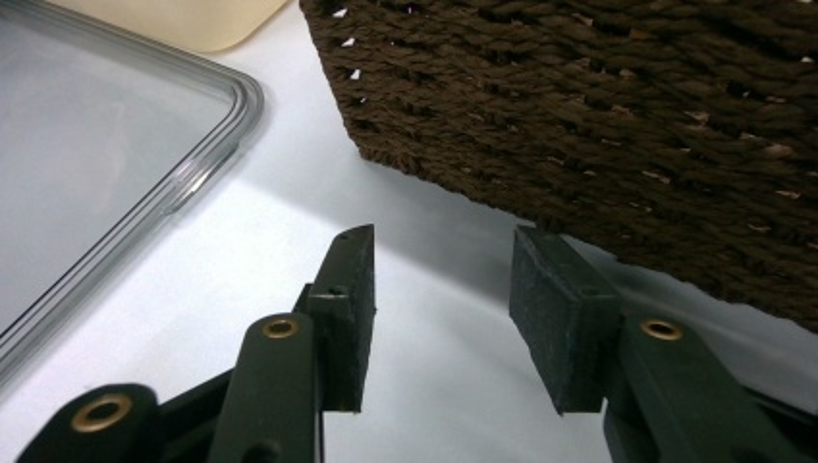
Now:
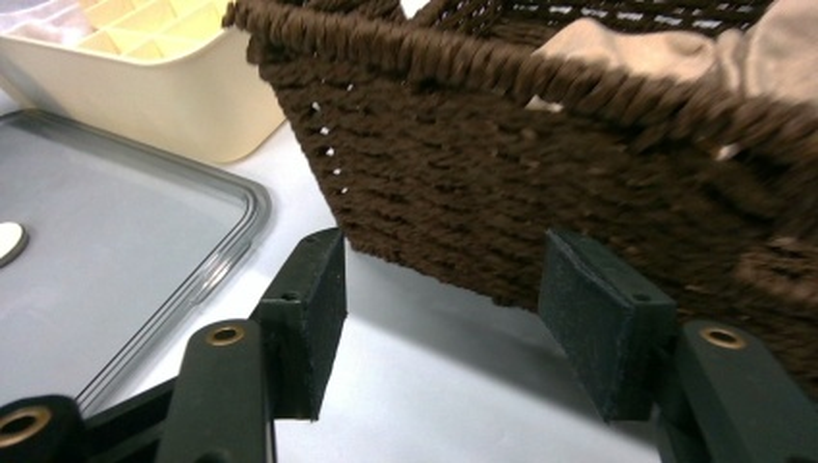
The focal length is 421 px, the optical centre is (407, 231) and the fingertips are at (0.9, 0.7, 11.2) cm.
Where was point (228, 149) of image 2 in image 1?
[216, 36]
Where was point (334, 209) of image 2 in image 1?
[346, 118]
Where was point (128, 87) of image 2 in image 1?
out of view
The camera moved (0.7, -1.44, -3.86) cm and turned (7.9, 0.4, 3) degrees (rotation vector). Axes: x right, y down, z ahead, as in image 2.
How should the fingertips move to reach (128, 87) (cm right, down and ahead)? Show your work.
Match in image 1: out of view, so can't triangulate
Depth by eye ~ 24.2 cm
Right of the camera ~ -16.3 cm
Down from the camera ~ -8.4 cm
From the fingertips = (right, down, depth) - fingertips = (-16.3, -8.4, 24.2) - (0.9, 0.7, 11.2) = (-17.2, -9.1, 13.0) cm
Between the fingers? no
